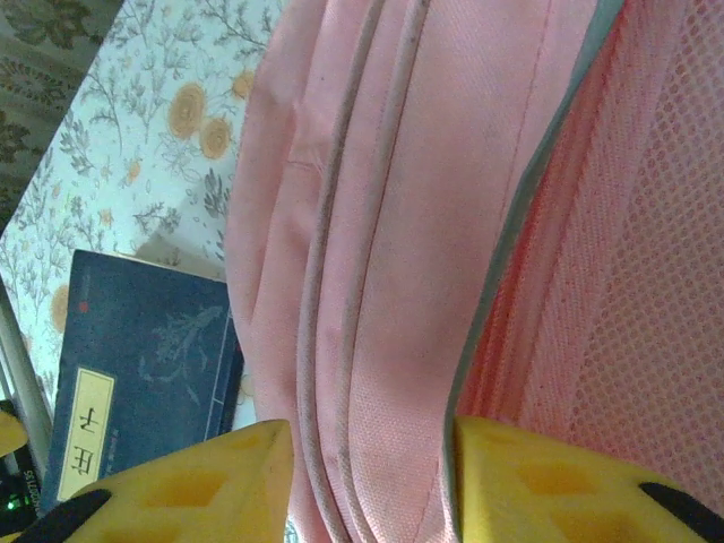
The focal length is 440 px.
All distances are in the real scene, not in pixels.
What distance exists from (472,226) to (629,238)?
0.04 m

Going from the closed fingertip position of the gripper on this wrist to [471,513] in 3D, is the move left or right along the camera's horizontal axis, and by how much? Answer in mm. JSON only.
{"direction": "right", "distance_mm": 17}

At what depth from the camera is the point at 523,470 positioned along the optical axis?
70mm

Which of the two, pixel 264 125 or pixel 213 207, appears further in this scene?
pixel 213 207

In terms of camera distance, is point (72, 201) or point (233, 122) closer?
point (233, 122)

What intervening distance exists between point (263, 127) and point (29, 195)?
0.39m

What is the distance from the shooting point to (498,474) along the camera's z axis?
0.07 metres

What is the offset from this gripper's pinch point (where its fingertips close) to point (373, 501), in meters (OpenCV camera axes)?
(0.001, 0.023, 0.018)

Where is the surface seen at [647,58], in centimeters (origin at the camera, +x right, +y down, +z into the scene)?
(6.3, -4.8, 9.8)

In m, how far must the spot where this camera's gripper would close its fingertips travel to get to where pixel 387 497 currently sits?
0.03

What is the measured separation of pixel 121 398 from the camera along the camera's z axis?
0.28 m

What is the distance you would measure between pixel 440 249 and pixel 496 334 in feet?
0.08

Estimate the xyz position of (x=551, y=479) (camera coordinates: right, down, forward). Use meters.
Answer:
(0.030, 0.034, 0.071)

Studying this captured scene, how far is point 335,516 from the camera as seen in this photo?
0.12 meters

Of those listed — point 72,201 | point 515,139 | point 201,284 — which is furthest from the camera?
point 72,201

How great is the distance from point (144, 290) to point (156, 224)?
0.06 m

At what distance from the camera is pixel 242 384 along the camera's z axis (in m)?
0.26

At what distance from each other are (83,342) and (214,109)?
176 mm

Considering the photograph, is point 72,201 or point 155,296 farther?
point 72,201

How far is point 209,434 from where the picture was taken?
0.843ft

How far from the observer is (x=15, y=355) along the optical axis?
1.347 feet

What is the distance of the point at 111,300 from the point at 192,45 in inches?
7.31

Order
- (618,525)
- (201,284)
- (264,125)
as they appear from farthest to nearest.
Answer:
(201,284)
(264,125)
(618,525)

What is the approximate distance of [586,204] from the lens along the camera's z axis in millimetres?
104

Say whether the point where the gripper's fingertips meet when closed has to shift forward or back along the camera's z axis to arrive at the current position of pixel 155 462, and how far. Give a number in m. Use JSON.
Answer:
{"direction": "back", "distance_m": 0.022}

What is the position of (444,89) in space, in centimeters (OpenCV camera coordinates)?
(2.0, -4.6, 11.2)

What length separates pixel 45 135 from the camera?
470mm
